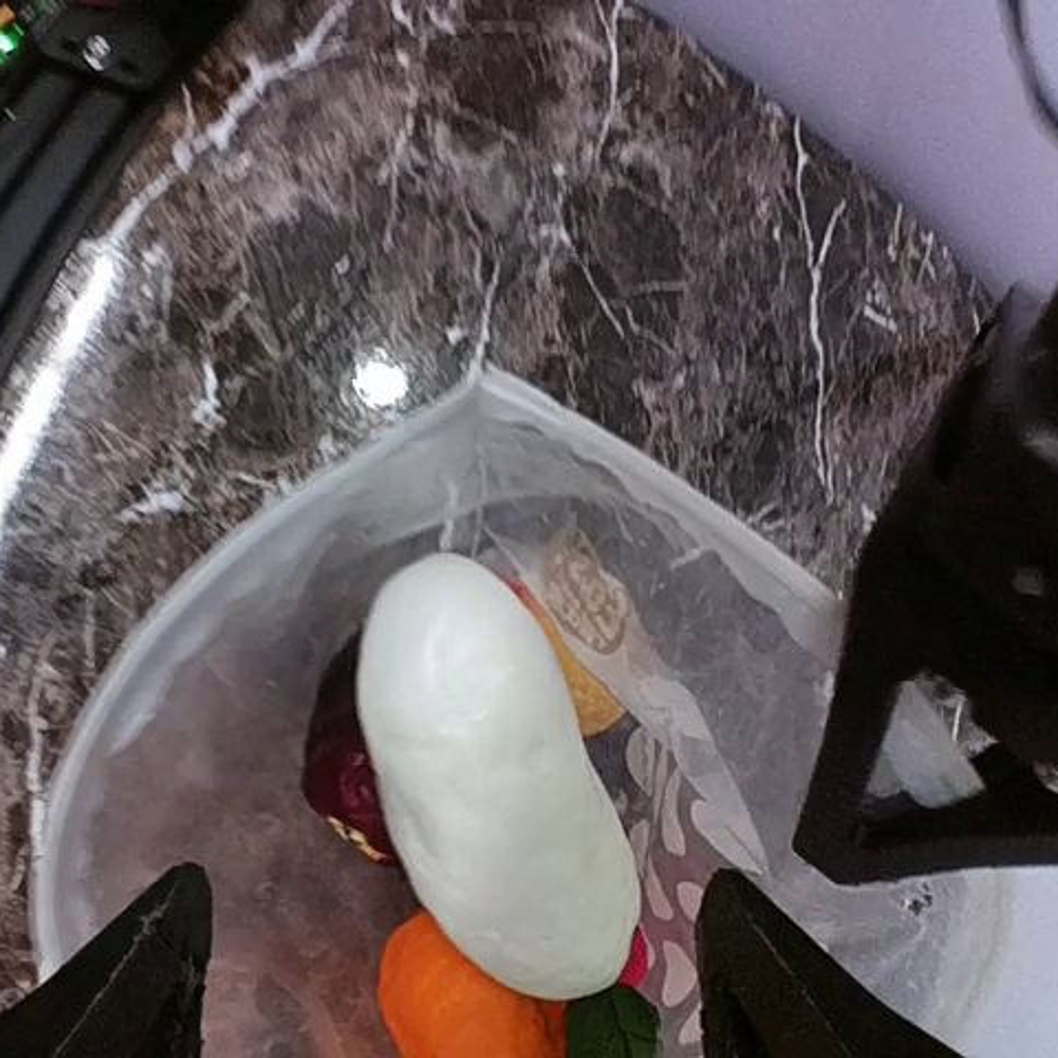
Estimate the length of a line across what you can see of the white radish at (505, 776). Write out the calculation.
Real size ~ 5.3 cm
Edge pixels: (388, 823), (583, 746)
Size in the image = sqrt((583 - 388)**2 + (823 - 746)**2) = 210 px
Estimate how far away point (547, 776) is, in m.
0.176
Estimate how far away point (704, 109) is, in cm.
42.9
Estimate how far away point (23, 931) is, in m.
0.248
